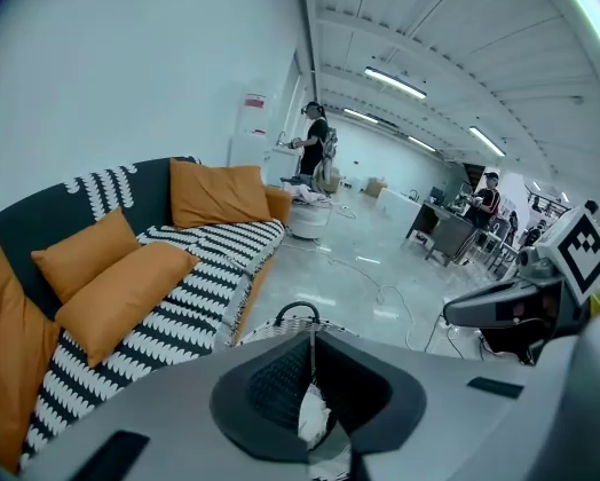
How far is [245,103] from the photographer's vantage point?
3.857 feet

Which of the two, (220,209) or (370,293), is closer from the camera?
(220,209)

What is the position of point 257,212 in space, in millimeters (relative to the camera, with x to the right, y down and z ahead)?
(-230, -151, 910)

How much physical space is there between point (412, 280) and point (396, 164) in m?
4.832

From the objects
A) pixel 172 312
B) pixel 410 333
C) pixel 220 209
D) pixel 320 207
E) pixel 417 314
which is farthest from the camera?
pixel 320 207

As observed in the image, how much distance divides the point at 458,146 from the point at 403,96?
2448 millimetres

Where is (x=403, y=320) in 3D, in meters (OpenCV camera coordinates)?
(0.734, 0.567, 1.034)

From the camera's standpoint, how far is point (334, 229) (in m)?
2.163

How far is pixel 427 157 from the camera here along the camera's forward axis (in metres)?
4.555

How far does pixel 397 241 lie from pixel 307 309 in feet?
7.118

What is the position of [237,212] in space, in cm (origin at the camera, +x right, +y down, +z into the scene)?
(-31.1, -14.1, 83.5)

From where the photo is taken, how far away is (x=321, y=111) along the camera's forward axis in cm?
210.3

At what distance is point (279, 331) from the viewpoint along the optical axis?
1.369 feet

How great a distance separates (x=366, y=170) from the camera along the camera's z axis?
16.856 ft

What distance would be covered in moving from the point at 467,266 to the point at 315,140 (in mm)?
3534

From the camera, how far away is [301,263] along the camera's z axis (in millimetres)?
1351

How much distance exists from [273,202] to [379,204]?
3892 millimetres

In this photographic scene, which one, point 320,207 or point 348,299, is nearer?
point 348,299

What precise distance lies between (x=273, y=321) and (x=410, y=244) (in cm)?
281.7

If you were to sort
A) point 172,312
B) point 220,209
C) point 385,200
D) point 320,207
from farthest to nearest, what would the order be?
1. point 385,200
2. point 320,207
3. point 220,209
4. point 172,312

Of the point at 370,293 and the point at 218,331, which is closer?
the point at 218,331

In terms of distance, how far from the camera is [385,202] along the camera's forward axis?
12.870 feet

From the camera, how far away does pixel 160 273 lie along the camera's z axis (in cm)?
36.9
